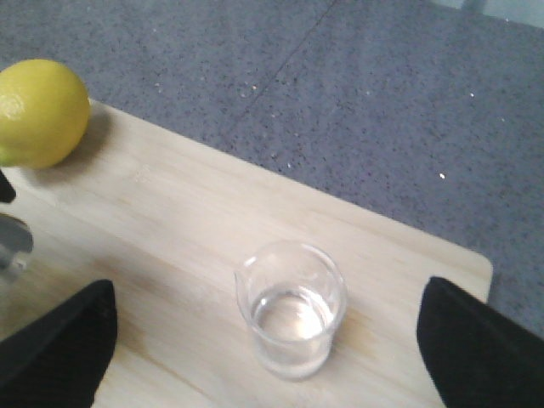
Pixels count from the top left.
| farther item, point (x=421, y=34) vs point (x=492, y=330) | point (x=421, y=34) |
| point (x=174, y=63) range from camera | 16 inches |
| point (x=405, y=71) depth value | 16 inches |
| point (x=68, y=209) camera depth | 11 inches |
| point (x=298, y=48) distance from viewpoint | 17 inches |
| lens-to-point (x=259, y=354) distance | 9 inches |
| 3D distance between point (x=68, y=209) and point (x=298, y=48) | 11 inches |
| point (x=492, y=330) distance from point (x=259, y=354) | 6 inches |
